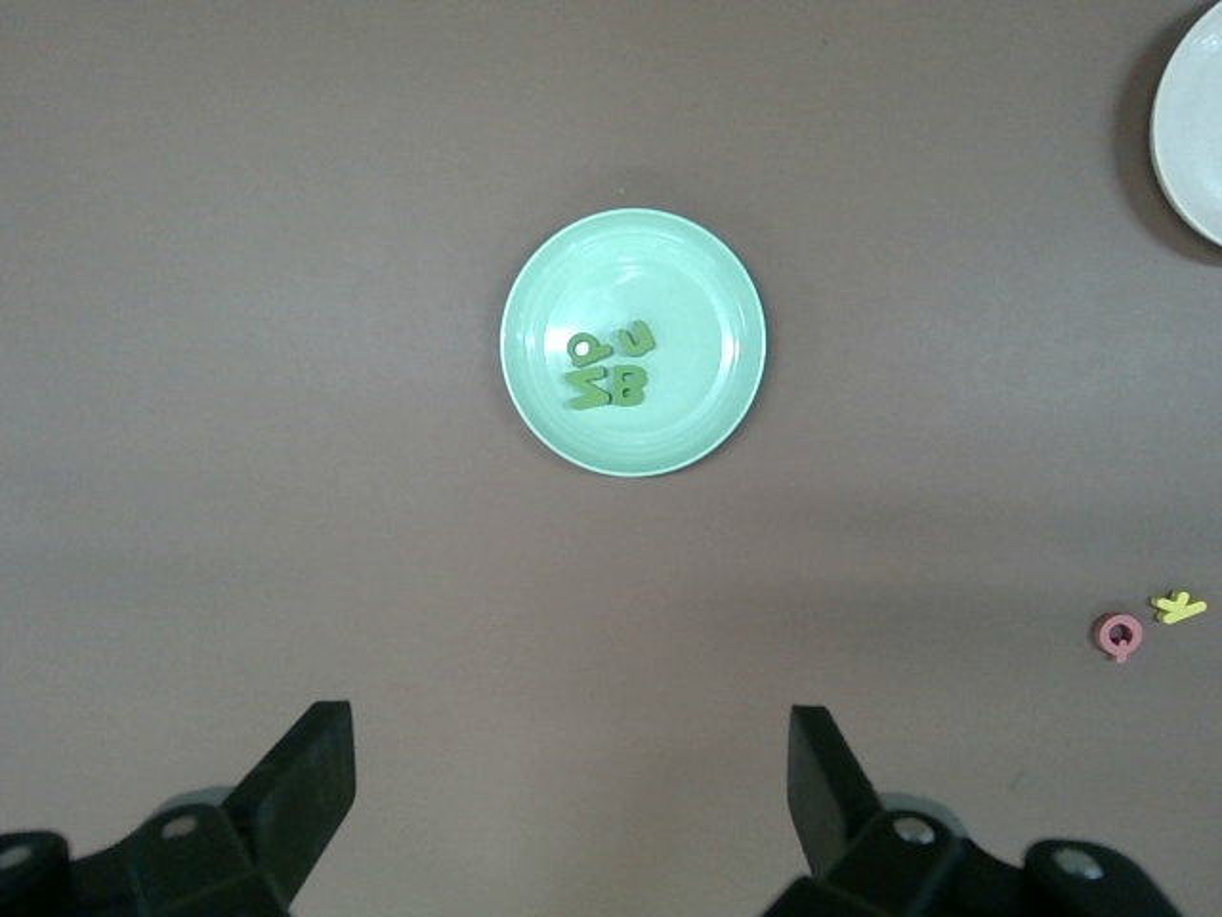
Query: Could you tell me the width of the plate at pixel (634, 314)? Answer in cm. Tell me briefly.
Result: The real width of the plate at pixel (634, 314) is roughly 19.9 cm.
